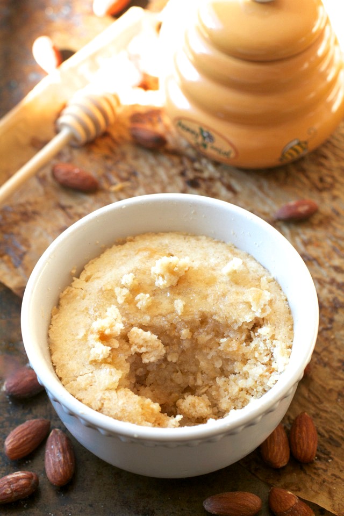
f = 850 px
farthest of the label on honey jar and the cake crumb located at column 169, row 270 = The label on honey jar
farthest of the point at column 250, row 192 and the oatmeal mug cake = The point at column 250, row 192
farthest of the almond located at column 59, row 458 and the point at column 335, row 110 = The point at column 335, row 110
the point at column 113, row 167 range from camera = 40.0 centimetres
